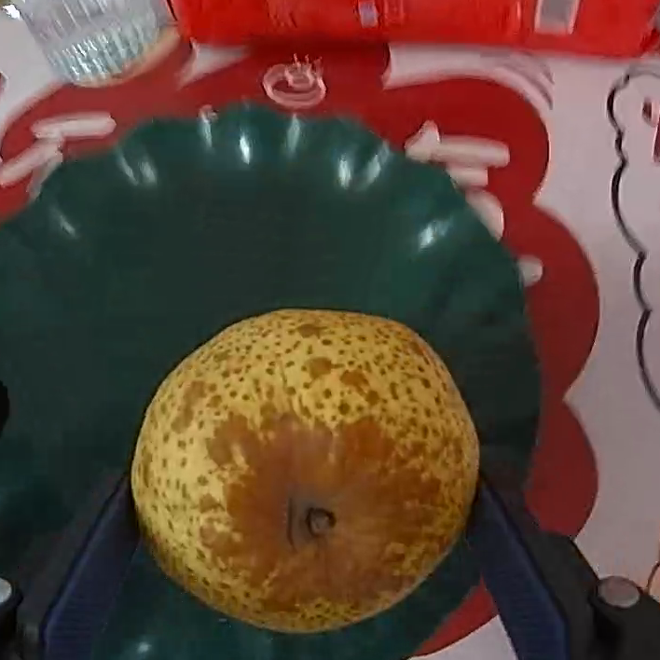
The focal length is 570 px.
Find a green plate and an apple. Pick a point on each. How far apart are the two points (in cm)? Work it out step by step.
Green plate: pixel (199, 226), depth: about 23.5 cm
Apple: pixel (303, 474), depth: about 9.4 cm
Difference in the image plane: about 8.0 cm
Depth difference = 23.5 - 9.4 = 14.1 cm
Distance = sqrt(difference in the image plane^2 + depth difference^2) = sqrt(8.0^2 + 14.1^2) = 16.2 cm
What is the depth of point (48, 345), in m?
0.22
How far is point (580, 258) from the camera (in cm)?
21.9
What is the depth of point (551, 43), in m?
0.27
